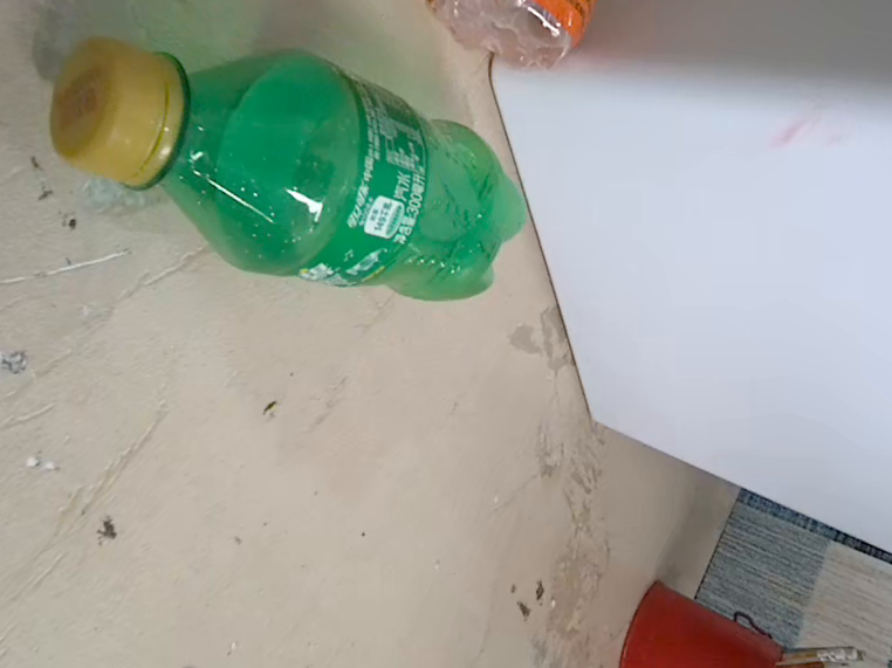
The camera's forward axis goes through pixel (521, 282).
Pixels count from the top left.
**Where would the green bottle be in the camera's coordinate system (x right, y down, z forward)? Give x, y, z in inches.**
(-1.6, -0.8, 8.3)

